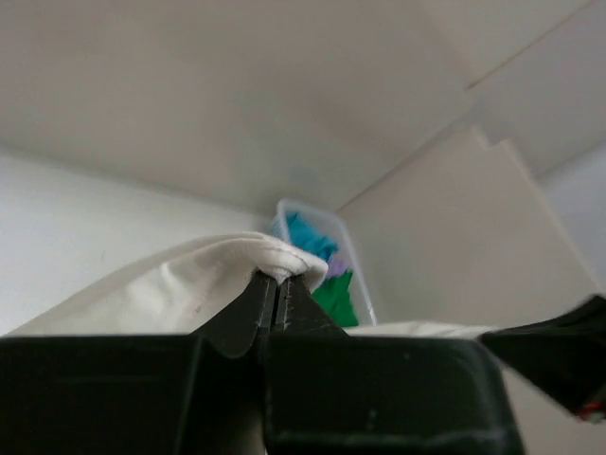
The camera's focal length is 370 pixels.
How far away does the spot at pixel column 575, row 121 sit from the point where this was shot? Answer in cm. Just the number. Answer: 93.9
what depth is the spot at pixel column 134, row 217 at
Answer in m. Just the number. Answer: 0.681
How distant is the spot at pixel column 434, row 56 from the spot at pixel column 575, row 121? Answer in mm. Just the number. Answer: 554
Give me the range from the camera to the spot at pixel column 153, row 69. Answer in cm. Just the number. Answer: 54.8
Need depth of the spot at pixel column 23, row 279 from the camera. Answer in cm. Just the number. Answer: 50.9
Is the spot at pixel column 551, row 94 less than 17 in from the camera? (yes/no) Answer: No
